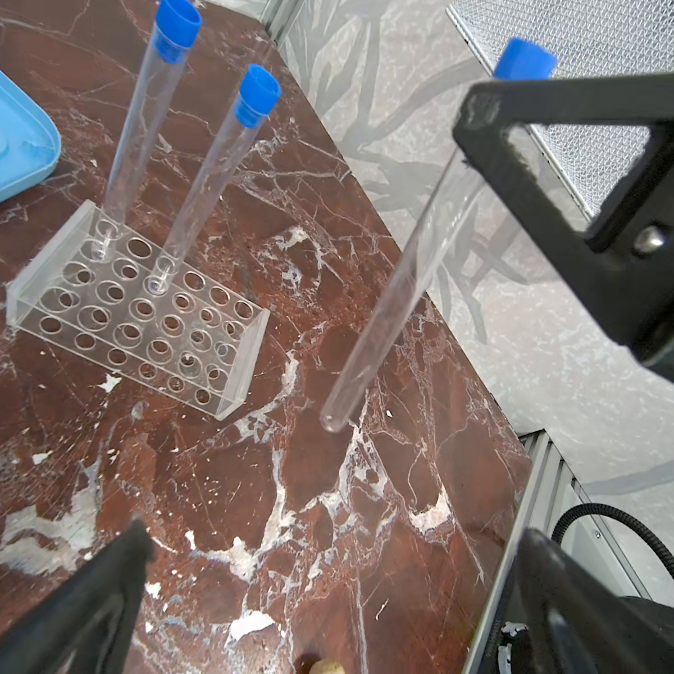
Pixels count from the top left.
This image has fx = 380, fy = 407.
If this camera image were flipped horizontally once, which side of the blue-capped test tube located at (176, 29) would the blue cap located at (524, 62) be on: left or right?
left

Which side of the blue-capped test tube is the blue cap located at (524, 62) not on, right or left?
left

